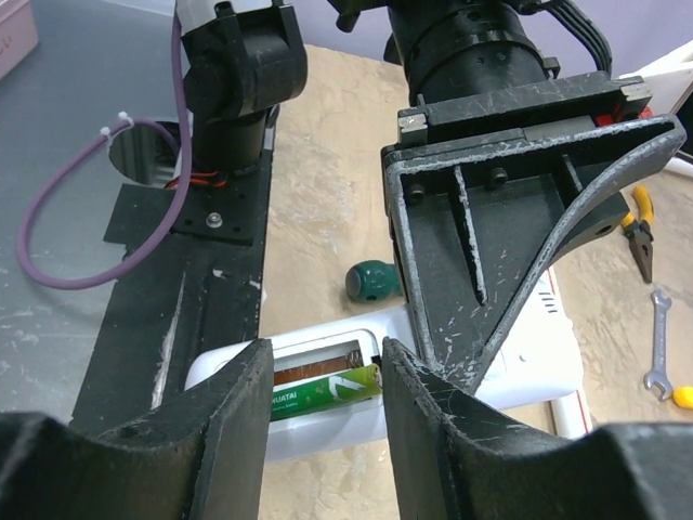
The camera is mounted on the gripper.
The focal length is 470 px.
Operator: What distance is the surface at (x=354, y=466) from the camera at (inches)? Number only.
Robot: 12.1
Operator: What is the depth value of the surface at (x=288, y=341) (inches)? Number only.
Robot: 6.7
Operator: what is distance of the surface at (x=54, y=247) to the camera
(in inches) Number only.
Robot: 13.6
